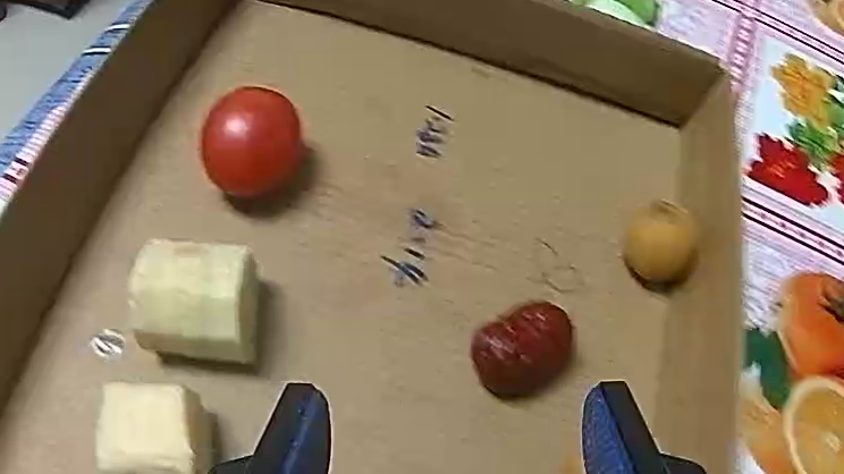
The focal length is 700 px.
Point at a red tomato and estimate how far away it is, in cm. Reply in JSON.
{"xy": [252, 141], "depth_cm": 20.5}
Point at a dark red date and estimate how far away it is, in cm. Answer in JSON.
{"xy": [521, 347], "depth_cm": 19.5}
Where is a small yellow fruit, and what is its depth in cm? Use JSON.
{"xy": [663, 243], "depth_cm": 22.1}
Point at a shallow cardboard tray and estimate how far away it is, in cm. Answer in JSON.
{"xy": [467, 44], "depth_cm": 27.0}
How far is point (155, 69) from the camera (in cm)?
23.2
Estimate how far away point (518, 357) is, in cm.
19.4
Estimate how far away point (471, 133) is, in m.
0.254
